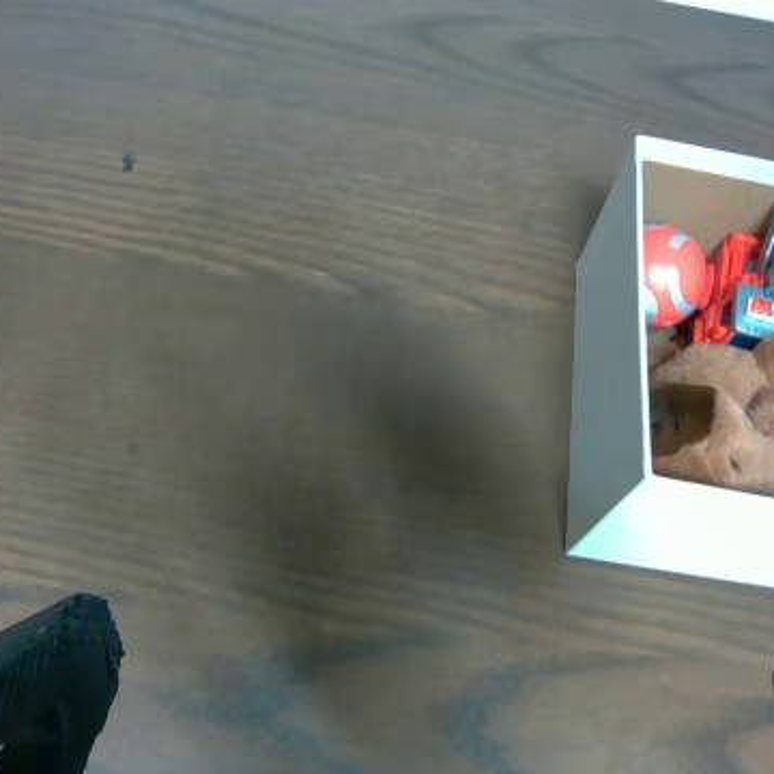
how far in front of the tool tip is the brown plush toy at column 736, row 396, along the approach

0.198 m

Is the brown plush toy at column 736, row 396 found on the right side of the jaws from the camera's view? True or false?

true

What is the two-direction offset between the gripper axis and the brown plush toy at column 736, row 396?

right 0.129 m; down 0.064 m

